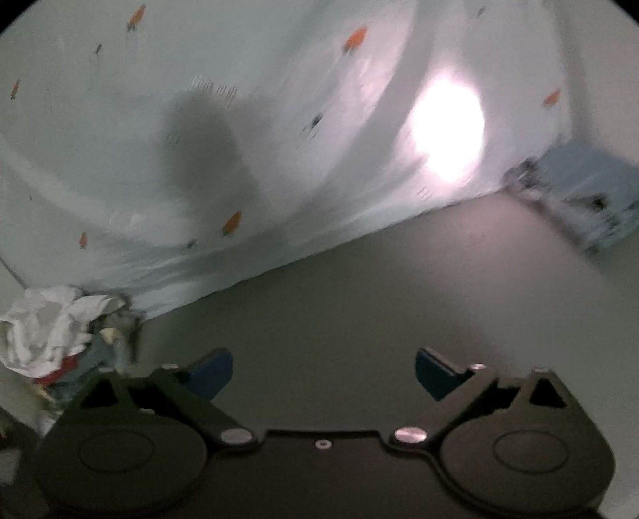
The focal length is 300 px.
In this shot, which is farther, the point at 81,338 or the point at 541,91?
the point at 81,338

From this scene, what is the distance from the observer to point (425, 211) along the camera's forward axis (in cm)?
60.7

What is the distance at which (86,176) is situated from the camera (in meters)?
0.52

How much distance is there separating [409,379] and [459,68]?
55.7 centimetres

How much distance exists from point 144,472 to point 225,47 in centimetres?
59.4

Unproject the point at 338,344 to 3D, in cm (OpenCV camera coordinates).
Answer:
(2.2, 10.0, 42.2)

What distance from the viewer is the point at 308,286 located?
557mm

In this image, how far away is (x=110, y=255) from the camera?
655 mm

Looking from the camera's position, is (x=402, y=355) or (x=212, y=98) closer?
(x=402, y=355)

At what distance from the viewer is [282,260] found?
0.68m

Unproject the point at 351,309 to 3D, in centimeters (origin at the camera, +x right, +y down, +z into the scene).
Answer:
(4.4, 5.3, 46.7)

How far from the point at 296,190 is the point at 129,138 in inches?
15.66

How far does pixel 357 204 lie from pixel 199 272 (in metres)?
0.42

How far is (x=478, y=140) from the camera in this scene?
0.51 metres

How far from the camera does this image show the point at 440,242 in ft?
1.67

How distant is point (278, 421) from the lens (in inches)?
13.97

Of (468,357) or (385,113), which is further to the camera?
(385,113)

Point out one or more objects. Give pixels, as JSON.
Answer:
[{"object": "folded light-blue garment", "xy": [583, 196]}]
